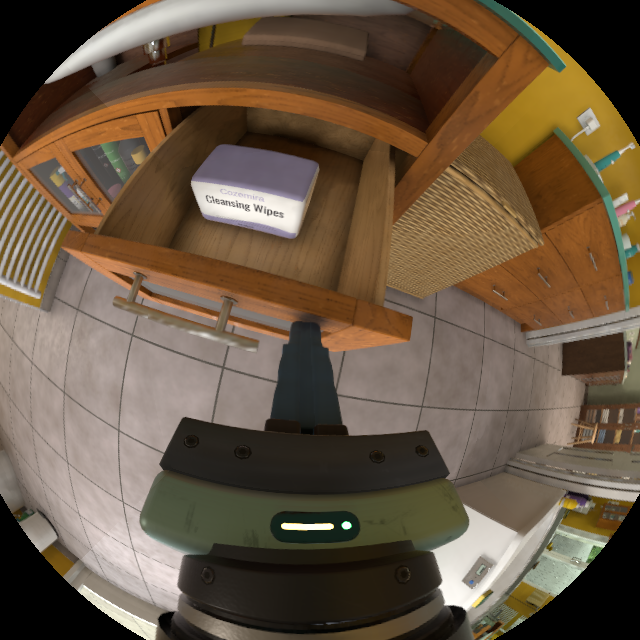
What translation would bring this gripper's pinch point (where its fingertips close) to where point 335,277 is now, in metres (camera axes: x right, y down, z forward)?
(0.037, -0.078, 0.185)

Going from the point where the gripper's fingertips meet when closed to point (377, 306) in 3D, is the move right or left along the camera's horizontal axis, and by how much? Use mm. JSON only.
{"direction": "right", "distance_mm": 52}

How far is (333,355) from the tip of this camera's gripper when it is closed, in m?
0.618

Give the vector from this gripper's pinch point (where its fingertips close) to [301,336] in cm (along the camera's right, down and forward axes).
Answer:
(0.0, 0.2, -2.7)

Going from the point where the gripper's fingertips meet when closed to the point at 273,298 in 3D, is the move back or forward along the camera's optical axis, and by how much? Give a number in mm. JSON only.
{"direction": "back", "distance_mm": 31}

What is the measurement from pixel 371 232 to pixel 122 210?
1.006 ft

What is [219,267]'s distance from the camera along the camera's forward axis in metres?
0.132

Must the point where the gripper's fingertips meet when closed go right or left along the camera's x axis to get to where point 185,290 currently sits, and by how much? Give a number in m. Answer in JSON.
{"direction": "left", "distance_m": 0.100}

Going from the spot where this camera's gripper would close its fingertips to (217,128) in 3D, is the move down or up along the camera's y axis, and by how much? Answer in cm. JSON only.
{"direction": "up", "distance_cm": 36.3}

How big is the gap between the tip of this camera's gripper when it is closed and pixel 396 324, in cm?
6.9

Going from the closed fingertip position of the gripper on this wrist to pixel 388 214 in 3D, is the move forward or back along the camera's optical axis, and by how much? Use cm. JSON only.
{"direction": "forward", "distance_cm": 4.1}

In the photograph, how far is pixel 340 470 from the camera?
47mm

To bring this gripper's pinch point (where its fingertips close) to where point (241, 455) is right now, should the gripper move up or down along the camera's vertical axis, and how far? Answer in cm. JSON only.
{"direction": "down", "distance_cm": 2.6}

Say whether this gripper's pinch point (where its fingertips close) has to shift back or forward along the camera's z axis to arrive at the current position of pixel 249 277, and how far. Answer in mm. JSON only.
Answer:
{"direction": "back", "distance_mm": 32}

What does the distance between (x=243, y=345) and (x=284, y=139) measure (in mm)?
513

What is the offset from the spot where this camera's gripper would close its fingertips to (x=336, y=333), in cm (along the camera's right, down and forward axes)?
(2.6, 0.3, 1.8)

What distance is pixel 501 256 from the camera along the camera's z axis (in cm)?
45.5

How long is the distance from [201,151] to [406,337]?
422 millimetres

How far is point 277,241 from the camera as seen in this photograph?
0.342m

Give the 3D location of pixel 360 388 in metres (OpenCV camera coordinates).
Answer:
(0.149, 0.252, 0.771)
